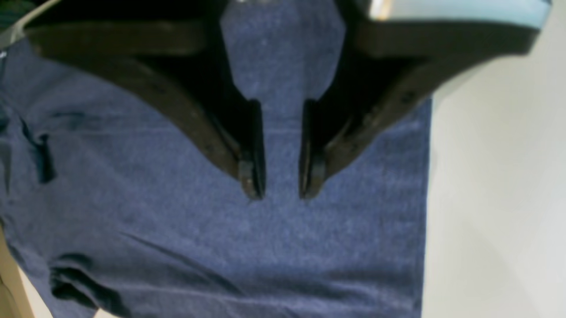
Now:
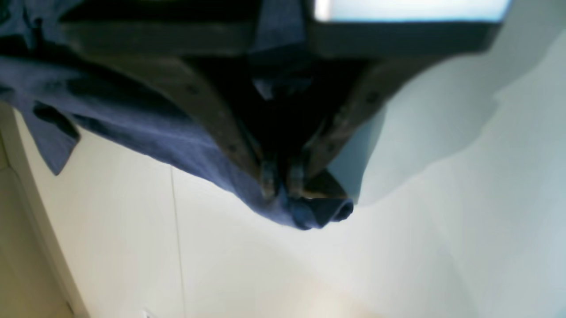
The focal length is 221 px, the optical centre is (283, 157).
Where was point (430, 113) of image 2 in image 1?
[472, 165]
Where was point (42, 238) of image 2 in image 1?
out of view
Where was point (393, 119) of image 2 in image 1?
[438, 174]
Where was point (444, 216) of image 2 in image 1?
[514, 266]
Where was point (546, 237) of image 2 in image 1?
out of view
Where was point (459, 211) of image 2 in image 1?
[525, 257]
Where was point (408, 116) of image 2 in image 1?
[452, 170]
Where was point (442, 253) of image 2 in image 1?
[518, 305]
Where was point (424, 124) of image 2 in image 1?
[471, 176]
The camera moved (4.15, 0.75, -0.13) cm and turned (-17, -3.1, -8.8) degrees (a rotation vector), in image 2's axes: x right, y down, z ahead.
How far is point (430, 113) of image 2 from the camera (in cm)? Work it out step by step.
Match in image 1: (472, 165)
Lens distortion: too large to triangulate
Estimated depth ≈ 14.8 cm
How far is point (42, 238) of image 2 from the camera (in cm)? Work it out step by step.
Match in image 1: out of view, so can't triangulate
Estimated depth ≈ 63.6 cm
